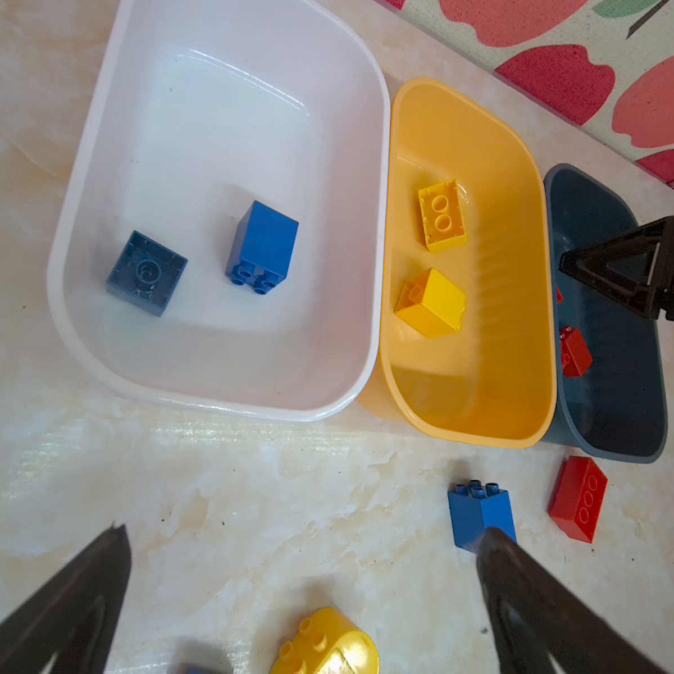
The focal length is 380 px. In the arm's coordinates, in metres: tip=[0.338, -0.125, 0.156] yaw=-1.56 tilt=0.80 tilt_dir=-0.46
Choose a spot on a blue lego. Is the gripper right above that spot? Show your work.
Blue lego: at (263, 244)
Where the gripper would land: (193, 477)
Offset right in the image ≈ 0.028 m
Offset up in the image ≈ 0.129 m
Image right, in the arm's axes = (cos(yaw), sin(yaw)) = (cos(-1.56), sin(-1.56)) = (0.011, -1.000)
Image up, in the arm's axes = (-sin(yaw), cos(yaw)) = (1.000, 0.011)
Move = offset right * image right + offset up * image up = 0.028 * (0.011, -1.000) + 0.129 * (1.000, 0.011) = (0.129, -0.027) m
Goal = tip + move = (0.338, -0.125) + (0.129, -0.027) = (0.467, -0.152) m
Distance to move = sqrt(0.129^2 + (-0.027)^2) = 0.132 m
Lined up (within 0.02 m)? 0.132 >= 0.02, so no
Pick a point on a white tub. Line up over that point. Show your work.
White tub: at (241, 104)
Where the gripper would land: (193, 477)
Offset right in the image ≈ 0.019 m
Offset up in the image ≈ 0.242 m
Image right, in the arm's axes = (cos(yaw), sin(yaw)) = (cos(-1.56), sin(-1.56)) = (0.011, -1.000)
Image up, in the arm's axes = (-sin(yaw), cos(yaw)) = (1.000, 0.011)
Move = offset right * image right + offset up * image up = 0.019 * (0.011, -1.000) + 0.242 * (1.000, 0.011) = (0.242, -0.016) m
Goal = tip + move = (0.338, -0.125) + (0.242, -0.016) = (0.580, -0.141) m
Distance to move = sqrt(0.242^2 + (-0.016)^2) = 0.243 m
Lined up before moving (within 0.02 m)? 0.243 >= 0.02, so no
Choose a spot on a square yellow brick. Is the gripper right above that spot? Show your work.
Square yellow brick: at (432, 300)
Where the gripper would land: (193, 477)
Offset right in the image ≈ 0.162 m
Offset up in the image ≈ 0.112 m
Image right, in the arm's axes = (cos(yaw), sin(yaw)) = (cos(-1.56), sin(-1.56)) = (0.011, -1.000)
Image up, in the arm's axes = (-sin(yaw), cos(yaw)) = (1.000, 0.011)
Move = offset right * image right + offset up * image up = 0.162 * (0.011, -1.000) + 0.112 * (1.000, 0.011) = (0.114, -0.161) m
Goal = tip + move = (0.338, -0.125) + (0.114, -0.161) = (0.452, -0.286) m
Distance to move = sqrt(0.114^2 + (-0.161)^2) = 0.197 m
Lined up (within 0.02 m)? 0.197 >= 0.02, so no
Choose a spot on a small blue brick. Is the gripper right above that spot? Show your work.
Small blue brick: at (481, 509)
Where the gripper would land: (193, 477)
Offset right in the image ≈ 0.204 m
Offset up in the image ≈ -0.029 m
Image right, in the arm's axes = (cos(yaw), sin(yaw)) = (cos(-1.56), sin(-1.56)) = (0.011, -1.000)
Image up, in the arm's axes = (-sin(yaw), cos(yaw)) = (1.000, 0.011)
Move = offset right * image right + offset up * image up = 0.204 * (0.011, -1.000) + (-0.029) * (1.000, 0.011) = (-0.027, -0.204) m
Goal = tip + move = (0.338, -0.125) + (-0.027, -0.204) = (0.311, -0.329) m
Distance to move = sqrt((-0.027)^2 + (-0.204)^2) = 0.206 m
Lined up (within 0.02 m)? 0.206 >= 0.02, so no
